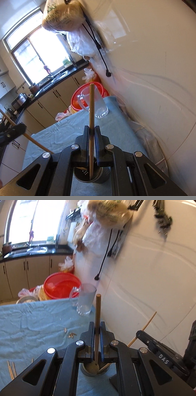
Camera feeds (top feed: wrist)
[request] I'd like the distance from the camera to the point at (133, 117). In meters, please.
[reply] 0.647
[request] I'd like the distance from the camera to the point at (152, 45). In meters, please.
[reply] 0.164
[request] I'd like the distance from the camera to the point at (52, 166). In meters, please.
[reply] 0.054
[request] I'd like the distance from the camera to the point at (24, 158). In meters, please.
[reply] 0.387
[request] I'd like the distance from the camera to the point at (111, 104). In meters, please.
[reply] 0.506
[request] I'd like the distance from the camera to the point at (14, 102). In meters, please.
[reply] 1.203
